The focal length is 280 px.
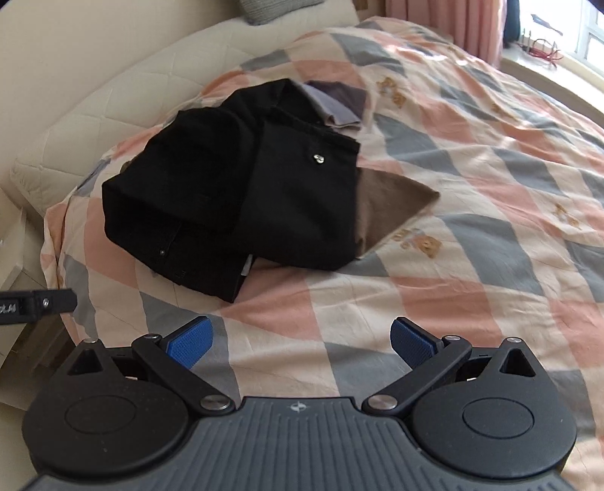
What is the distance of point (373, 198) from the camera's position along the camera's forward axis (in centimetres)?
43.0

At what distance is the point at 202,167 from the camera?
36.5cm

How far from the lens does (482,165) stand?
1.528 feet

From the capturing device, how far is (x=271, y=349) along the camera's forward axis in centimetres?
33.5

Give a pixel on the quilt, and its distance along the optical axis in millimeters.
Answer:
[490,226], 386 millimeters

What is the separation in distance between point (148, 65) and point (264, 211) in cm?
69.0

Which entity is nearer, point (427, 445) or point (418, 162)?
point (427, 445)

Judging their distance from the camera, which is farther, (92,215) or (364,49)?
(364,49)

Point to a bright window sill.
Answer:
(544, 66)

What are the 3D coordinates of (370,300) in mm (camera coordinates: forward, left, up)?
(363, -93, -61)

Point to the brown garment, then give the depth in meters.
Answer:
[392, 204], 0.429 meters

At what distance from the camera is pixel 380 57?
0.51m

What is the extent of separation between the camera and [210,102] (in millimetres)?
535

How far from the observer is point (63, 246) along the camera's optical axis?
0.43 m

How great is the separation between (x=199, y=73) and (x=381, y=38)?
512 mm

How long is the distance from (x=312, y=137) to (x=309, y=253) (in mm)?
191

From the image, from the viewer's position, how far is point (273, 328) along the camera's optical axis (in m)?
0.35

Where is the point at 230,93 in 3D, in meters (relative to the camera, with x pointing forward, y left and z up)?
(0.549, 0.157, 0.364)

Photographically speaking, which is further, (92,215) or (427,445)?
(92,215)

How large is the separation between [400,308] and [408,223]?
0.15 m
